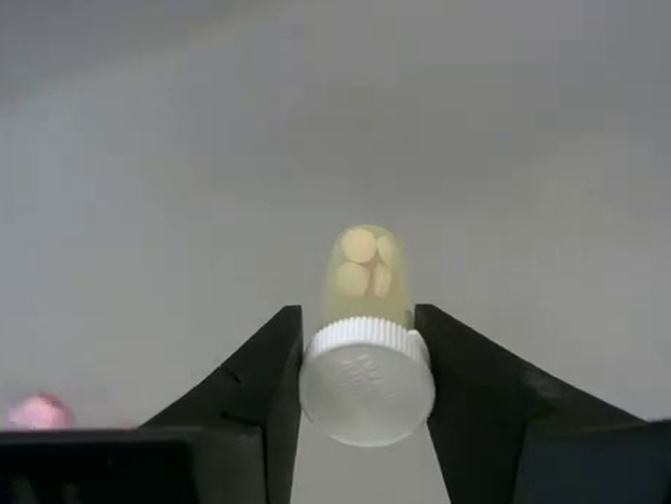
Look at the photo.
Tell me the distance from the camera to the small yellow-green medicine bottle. approx. 10.2 centimeters
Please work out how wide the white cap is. approx. 2.4 centimeters
